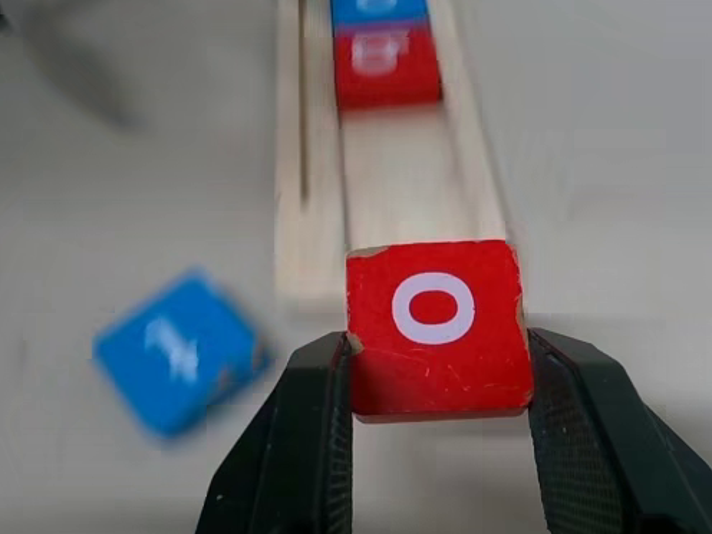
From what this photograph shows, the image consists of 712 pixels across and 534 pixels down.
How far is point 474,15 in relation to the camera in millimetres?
185

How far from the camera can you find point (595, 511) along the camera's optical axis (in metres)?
0.06

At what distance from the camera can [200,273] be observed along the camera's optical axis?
0.15 metres

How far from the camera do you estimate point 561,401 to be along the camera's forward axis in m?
0.08

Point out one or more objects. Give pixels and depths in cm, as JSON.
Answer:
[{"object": "wooden tray", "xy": [412, 191], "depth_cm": 15.2}]

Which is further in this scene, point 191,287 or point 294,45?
point 294,45

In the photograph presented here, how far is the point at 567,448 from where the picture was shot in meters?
0.07

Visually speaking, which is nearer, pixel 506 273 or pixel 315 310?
pixel 506 273

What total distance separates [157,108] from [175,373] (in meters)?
0.10

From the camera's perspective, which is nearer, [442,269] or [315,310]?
[442,269]

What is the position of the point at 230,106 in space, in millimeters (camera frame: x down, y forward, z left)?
(-49, 178, 38)

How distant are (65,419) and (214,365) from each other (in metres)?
0.04

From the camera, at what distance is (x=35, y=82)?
19.2 centimetres

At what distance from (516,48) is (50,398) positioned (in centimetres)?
16.2

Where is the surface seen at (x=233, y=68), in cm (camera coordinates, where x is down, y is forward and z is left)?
(-6.4, 18.7, 3.9)

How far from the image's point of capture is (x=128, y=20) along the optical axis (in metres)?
0.20

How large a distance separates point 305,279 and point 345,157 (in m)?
0.04

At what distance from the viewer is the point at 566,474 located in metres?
0.07
